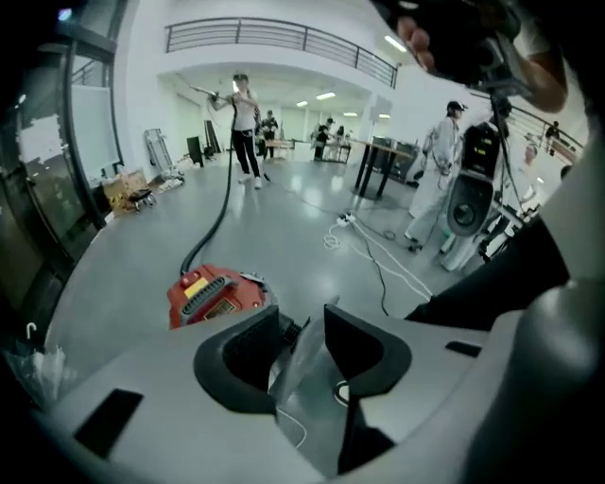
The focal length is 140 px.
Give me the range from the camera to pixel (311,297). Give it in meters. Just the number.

0.766

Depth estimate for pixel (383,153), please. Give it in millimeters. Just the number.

3565

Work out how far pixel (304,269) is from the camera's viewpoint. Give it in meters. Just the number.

0.913

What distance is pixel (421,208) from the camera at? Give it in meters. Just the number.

1.589

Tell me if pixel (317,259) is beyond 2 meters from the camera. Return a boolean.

false

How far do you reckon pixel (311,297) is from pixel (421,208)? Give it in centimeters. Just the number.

190.3

